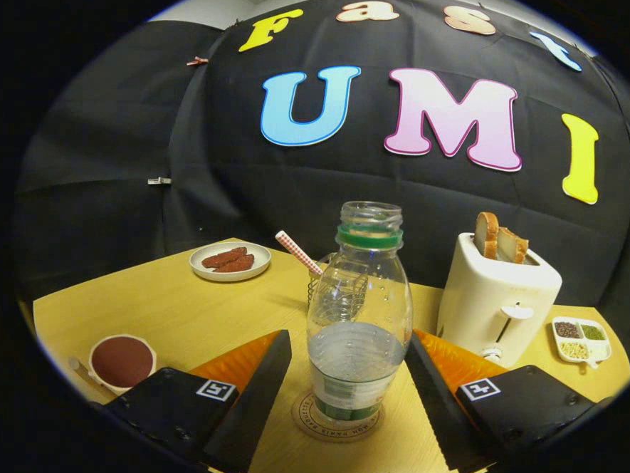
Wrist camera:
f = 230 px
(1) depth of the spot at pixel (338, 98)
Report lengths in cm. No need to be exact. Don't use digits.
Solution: fifty-four centimetres
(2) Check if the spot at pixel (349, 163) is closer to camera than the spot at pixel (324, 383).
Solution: no
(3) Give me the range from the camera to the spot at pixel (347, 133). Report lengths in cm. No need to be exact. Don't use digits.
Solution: fifty-five centimetres
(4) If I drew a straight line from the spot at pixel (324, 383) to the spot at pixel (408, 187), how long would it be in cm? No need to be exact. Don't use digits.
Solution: fifty-two centimetres
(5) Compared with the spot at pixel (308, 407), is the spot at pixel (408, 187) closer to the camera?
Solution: no
